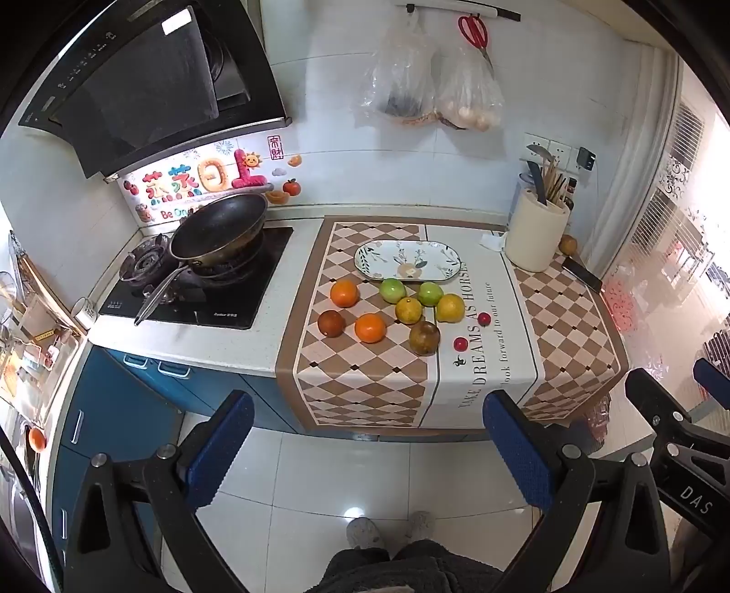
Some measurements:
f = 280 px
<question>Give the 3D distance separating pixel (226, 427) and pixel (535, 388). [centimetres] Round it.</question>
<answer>roughly 64 centimetres</answer>
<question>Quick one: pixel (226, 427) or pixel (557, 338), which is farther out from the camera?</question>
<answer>That's pixel (557, 338).</answer>
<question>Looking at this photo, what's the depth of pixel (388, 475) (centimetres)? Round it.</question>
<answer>The depth is 105 centimetres.</answer>
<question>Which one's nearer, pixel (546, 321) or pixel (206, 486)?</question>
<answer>The nearer one is pixel (206, 486).</answer>
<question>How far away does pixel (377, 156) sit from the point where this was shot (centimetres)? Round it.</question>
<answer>Pixel (377, 156) sits about 73 centimetres away.</answer>
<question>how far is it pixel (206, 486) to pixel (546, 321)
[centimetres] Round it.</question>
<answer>Best guess: 73 centimetres.</answer>
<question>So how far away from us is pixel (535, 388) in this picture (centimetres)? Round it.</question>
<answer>Looks like 53 centimetres.</answer>
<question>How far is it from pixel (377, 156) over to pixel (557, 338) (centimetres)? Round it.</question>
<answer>I get 69 centimetres.</answer>
